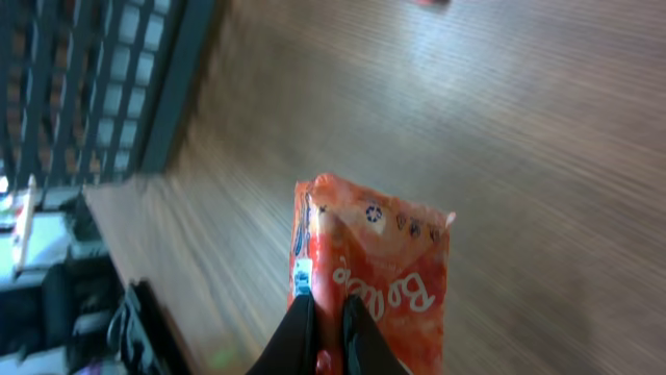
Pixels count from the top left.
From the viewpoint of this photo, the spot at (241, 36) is 31.0 centimeters away.
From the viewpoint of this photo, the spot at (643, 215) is 13.3 centimeters away.
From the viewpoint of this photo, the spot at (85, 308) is 194.1 centimeters away.
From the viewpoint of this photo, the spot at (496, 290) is 16.8 centimeters away.
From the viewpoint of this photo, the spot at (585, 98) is 14.6 centimeters away.
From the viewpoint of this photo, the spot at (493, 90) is 17.0 centimeters away.
